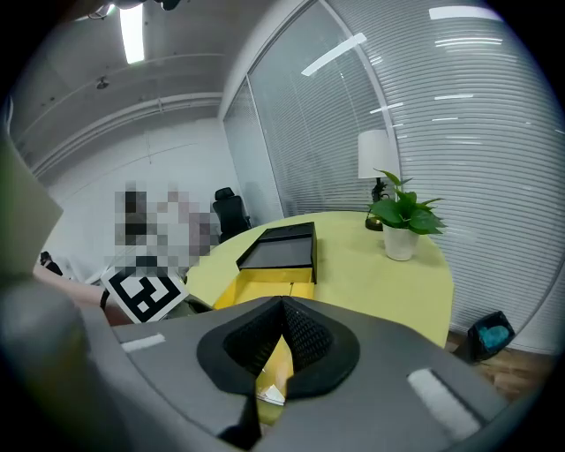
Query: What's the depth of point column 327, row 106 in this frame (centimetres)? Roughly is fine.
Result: Roughly 64 cm from the viewpoint.
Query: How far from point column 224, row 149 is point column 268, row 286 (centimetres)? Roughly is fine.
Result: It's about 257 cm.
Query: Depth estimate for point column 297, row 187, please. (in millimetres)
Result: It's roughly 1153 mm from the lens.
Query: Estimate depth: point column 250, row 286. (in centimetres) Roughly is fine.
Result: Looks like 34 cm.
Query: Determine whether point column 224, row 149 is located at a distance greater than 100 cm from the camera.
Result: Yes.
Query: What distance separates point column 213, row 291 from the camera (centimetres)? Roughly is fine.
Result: Depth: 36 cm.
